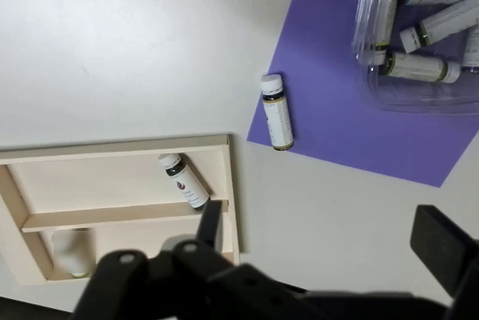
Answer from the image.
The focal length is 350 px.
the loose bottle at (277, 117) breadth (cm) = 2.4
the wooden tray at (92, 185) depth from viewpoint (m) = 0.416
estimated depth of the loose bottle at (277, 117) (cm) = 36.5
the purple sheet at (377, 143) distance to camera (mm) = 416
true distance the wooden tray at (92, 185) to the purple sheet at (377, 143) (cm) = 33.7
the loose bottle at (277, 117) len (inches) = 3.2
